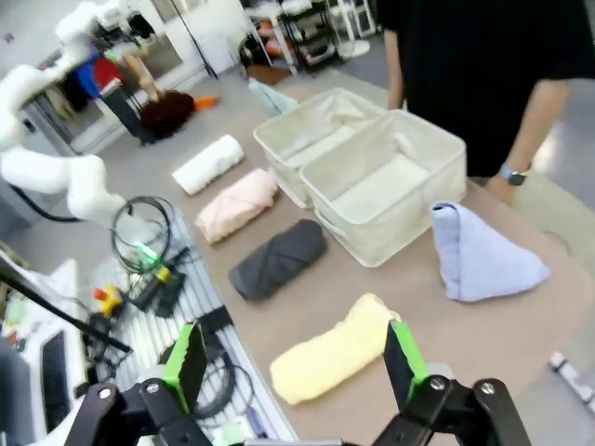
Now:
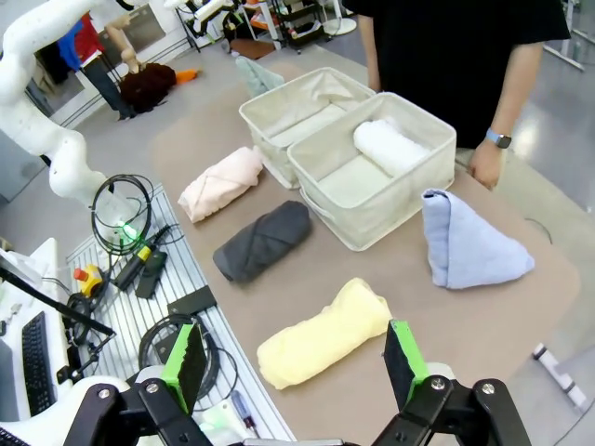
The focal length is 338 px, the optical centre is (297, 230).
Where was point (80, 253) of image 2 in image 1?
[100, 274]
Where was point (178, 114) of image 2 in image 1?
[198, 140]
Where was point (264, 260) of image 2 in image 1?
[278, 278]
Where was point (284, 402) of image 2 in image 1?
[298, 418]
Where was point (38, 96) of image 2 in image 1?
[58, 123]
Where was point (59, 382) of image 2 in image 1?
[76, 397]
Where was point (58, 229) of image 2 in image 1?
[78, 251]
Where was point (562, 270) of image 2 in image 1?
[577, 278]
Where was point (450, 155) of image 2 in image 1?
[460, 168]
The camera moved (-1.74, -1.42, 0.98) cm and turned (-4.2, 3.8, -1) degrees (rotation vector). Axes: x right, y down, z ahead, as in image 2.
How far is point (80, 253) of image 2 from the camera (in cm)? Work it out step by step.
Match in image 1: (100, 274)
Lens distortion: too large to triangulate
Estimated depth: about 109.3 cm
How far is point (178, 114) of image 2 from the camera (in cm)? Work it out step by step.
Match in image 1: (198, 140)
Lens distortion: too large to triangulate
Estimated depth: about 287.2 cm
